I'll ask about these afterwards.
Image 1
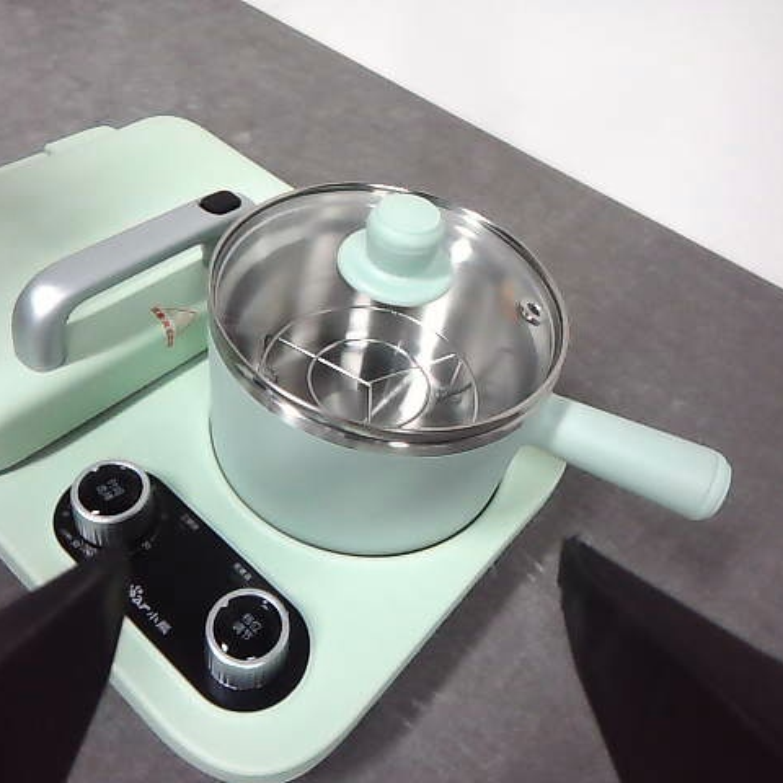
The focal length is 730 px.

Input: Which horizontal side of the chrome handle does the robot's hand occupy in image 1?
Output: Right.
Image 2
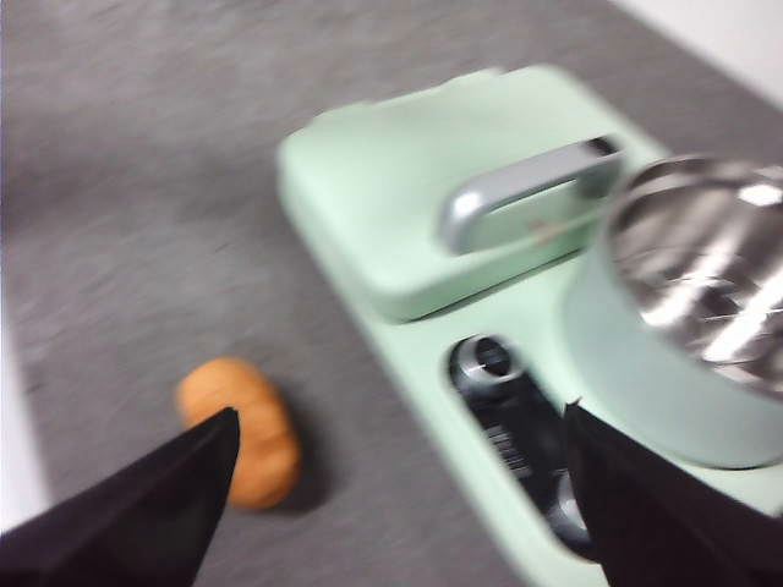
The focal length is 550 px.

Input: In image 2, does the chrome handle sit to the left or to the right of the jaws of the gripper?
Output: Right.
